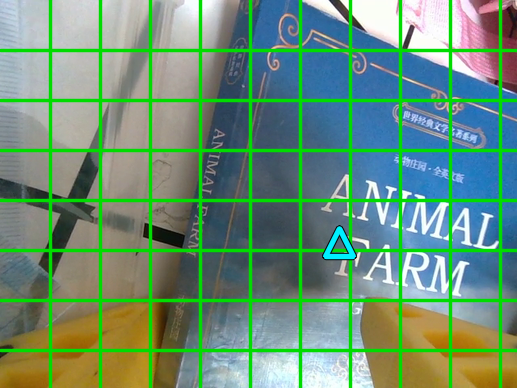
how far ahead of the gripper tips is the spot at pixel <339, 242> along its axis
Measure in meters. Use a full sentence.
Along the tool axis, the spot at pixel <339, 242> sits beyond the tool tip by 0.012m.
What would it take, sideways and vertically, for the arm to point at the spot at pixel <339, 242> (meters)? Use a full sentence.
The in-plane displacement between the gripper axis and the spot at pixel <339, 242> amounts to 0.024m to the right and 0.016m up.
